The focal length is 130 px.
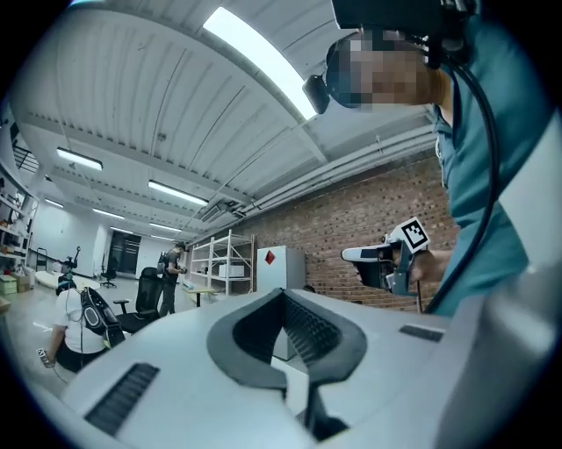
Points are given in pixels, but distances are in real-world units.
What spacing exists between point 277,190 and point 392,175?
5.826 feet

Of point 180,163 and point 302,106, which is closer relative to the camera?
point 302,106

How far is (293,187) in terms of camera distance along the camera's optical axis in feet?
7.11

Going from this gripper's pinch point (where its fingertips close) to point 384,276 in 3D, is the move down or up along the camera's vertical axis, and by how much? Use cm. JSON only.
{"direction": "down", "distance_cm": 5.9}

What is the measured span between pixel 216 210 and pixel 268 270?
87.46 inches

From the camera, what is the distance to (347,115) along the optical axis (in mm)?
1254

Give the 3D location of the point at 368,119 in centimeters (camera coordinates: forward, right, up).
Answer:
(125.3, 114.3, 135.9)

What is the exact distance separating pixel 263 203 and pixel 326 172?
137.4cm

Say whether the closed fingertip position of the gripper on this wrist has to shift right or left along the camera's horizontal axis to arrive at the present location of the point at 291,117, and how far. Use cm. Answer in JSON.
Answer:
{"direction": "right", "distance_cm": 12.2}

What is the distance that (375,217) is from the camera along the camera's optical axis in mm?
1520

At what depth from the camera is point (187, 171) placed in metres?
2.05

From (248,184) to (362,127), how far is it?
223.0 centimetres

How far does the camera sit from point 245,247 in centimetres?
322.6

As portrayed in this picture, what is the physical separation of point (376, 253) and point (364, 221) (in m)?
1.66

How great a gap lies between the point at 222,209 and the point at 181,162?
1451mm

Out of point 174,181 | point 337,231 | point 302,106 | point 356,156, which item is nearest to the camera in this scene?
point 302,106

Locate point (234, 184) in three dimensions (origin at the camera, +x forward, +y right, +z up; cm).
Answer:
(263.6, -95.6, 84.3)

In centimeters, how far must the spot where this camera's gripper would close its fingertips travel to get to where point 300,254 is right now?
189.7

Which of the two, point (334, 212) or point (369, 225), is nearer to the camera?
point (369, 225)

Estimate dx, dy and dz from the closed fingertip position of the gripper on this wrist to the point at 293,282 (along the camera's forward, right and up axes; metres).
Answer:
(1.534, 0.175, -0.708)

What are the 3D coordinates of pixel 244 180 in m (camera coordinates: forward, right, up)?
(2.527, -0.701, 0.890)

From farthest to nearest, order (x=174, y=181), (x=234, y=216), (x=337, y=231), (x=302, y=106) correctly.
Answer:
(x=234, y=216) → (x=174, y=181) → (x=337, y=231) → (x=302, y=106)

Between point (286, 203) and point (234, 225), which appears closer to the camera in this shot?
point (286, 203)

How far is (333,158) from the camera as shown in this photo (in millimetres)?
1967

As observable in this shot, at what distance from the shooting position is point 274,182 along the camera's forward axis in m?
2.63

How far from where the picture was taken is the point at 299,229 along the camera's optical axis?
7.547 ft

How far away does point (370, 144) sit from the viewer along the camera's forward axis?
1.61 m
